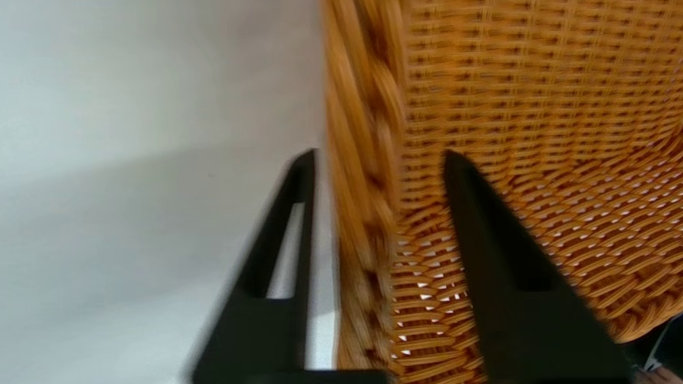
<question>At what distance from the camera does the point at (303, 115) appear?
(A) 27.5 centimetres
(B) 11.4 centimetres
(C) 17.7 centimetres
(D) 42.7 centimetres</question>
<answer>C</answer>
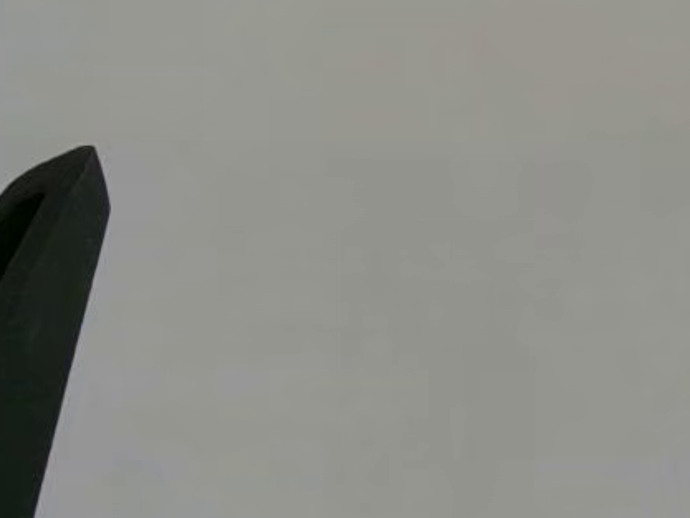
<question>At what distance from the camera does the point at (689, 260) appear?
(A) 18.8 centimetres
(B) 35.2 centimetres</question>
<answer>B</answer>
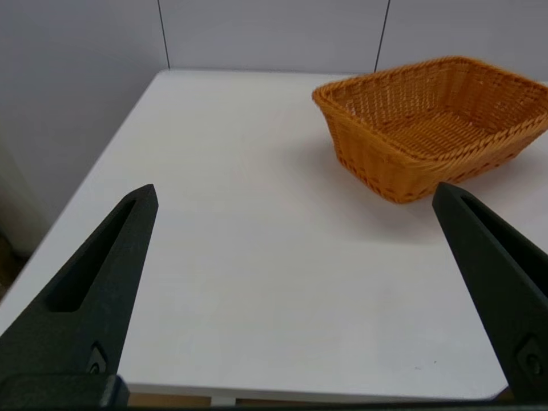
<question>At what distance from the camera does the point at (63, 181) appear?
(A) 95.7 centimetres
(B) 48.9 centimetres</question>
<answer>A</answer>
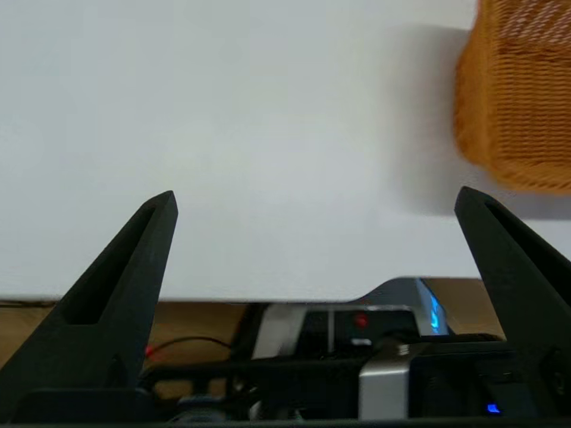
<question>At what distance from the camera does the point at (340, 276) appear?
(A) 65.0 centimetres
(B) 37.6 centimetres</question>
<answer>B</answer>
